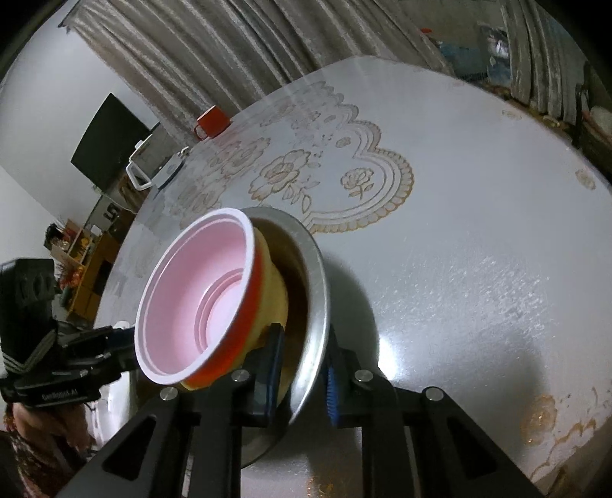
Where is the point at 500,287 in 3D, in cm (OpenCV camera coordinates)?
(11.7, 1.2, 10.0)

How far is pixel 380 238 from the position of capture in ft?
0.53

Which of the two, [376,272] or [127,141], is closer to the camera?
[376,272]

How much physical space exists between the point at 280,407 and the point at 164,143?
86.2 centimetres

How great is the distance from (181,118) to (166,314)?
2.02 metres

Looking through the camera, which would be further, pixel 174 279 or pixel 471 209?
pixel 174 279

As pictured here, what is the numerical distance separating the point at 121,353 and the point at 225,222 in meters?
0.13

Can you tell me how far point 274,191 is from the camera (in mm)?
262

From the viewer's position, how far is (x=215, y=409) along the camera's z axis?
60mm

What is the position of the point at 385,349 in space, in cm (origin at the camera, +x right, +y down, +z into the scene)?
(4.8, 4.7, 12.2)

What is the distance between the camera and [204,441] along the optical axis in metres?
0.05

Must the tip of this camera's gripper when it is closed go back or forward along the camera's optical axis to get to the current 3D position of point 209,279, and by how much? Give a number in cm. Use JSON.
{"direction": "forward", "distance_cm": 5.0}

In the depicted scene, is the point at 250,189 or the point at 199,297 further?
the point at 250,189

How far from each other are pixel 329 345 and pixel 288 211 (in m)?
0.16

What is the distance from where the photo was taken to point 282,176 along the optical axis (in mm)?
273

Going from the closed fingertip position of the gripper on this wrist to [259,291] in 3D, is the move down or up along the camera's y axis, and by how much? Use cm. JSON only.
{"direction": "up", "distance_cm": 2.6}

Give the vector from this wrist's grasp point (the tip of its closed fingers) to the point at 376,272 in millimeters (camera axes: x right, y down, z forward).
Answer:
(48, -33, 20)

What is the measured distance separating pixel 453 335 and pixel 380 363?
4.4 cm

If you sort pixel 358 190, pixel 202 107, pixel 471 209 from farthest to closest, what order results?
pixel 202 107 > pixel 358 190 > pixel 471 209

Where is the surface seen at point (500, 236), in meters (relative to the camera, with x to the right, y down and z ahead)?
(0.132, -0.021, 0.112)

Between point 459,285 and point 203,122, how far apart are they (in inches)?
30.61

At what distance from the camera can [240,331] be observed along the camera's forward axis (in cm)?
9.8

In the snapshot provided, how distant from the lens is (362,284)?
0.15 m

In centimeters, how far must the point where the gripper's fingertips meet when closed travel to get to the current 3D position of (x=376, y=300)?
5.0

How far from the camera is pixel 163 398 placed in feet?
0.20

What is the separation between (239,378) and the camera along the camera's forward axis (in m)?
0.08

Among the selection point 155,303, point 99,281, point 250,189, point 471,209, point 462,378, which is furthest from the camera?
point 99,281
